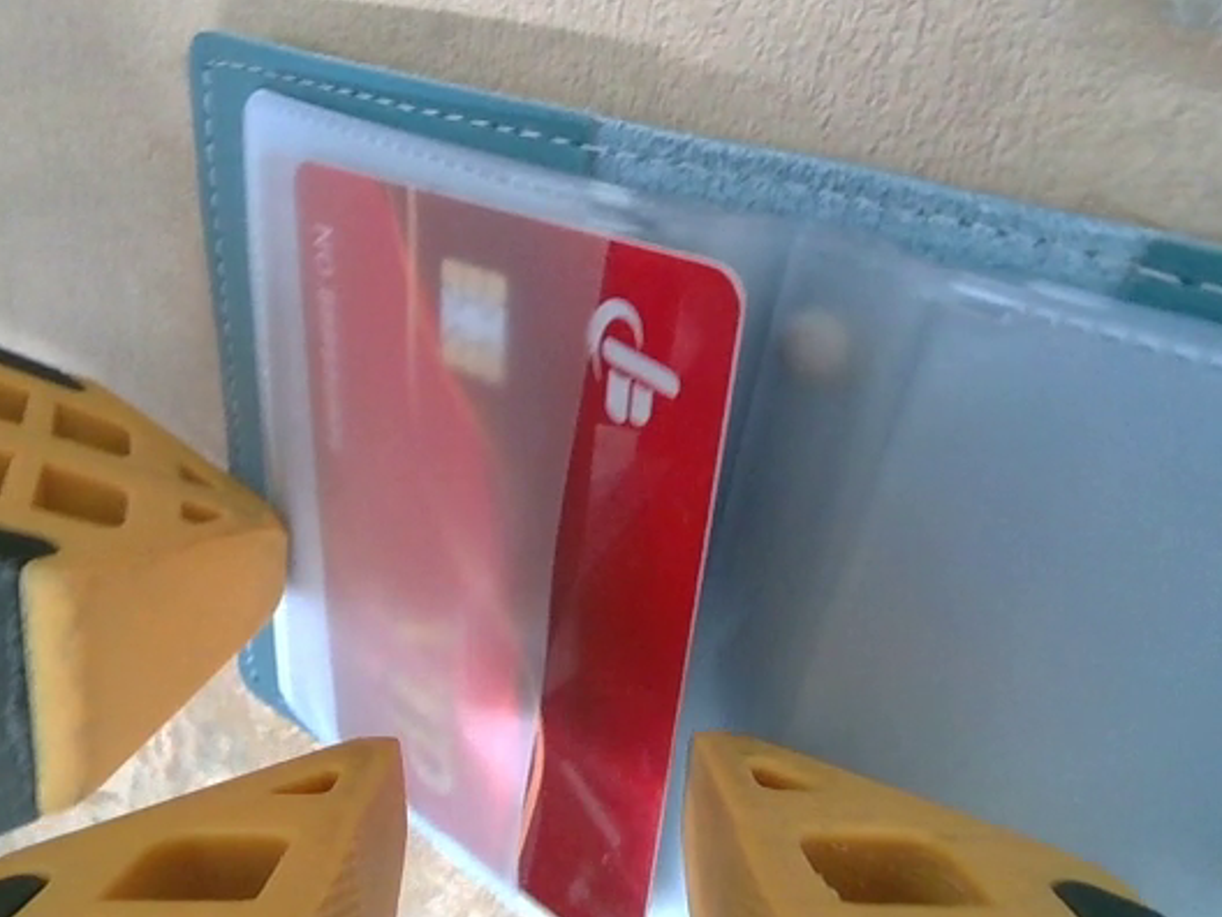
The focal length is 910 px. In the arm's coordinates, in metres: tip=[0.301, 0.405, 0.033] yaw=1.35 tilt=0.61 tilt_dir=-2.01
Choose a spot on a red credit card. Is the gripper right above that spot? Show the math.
Red credit card: at (524, 373)
Spot straight below the gripper: (581, 743)
Offset right in the image: about -0.007 m
Offset up in the image: about 0.040 m
Image right, in the arm's axes = (cos(yaw), sin(yaw)) = (cos(1.35), sin(1.35)) = (0.219, 0.976)
Image up, in the arm's axes = (-sin(yaw), cos(yaw)) = (-0.976, 0.219)
Move = offset right * image right + offset up * image up = -0.007 * (0.219, 0.976) + 0.040 * (-0.976, 0.219) = (-0.041, 0.002) m
New position = tip + move = (0.301, 0.405) + (-0.041, 0.002) = (0.260, 0.407) m
Distance to move = sqrt((-0.041)^2 + 0.002^2) = 0.041 m
Lined up (within 0.02 m)? 0.041 >= 0.02, so no
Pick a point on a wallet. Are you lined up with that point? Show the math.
Wallet: at (991, 587)
Spot straight below the gripper: (581, 743)
Offset right in the image: about 0.036 m
Offset up in the image: about 0.027 m
Image right, in the arm's axes = (cos(yaw), sin(yaw)) = (cos(1.35), sin(1.35)) = (0.219, 0.976)
Image up, in the arm's axes = (-sin(yaw), cos(yaw)) = (-0.976, 0.219)
Move = offset right * image right + offset up * image up = 0.036 * (0.219, 0.976) + 0.027 * (-0.976, 0.219) = (-0.018, 0.041) m
New position = tip + move = (0.301, 0.405) + (-0.018, 0.041) = (0.283, 0.446) m
Distance to move = sqrt((-0.018)^2 + 0.041^2) = 0.045 m
Lined up (within 0.02 m)? 0.045 >= 0.02, so no
